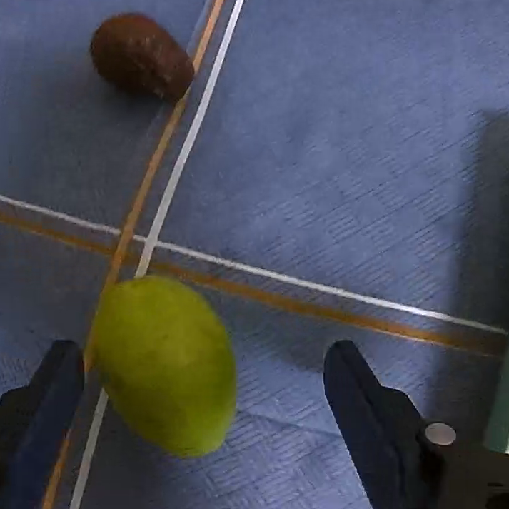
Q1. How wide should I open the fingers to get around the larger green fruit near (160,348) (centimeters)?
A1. 3.5 centimeters

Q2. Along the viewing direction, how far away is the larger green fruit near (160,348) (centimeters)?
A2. 10.5 centimeters

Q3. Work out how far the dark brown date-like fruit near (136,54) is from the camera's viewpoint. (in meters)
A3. 0.151 meters

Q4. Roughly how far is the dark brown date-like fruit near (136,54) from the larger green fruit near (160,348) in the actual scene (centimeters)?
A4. 10.6 centimeters

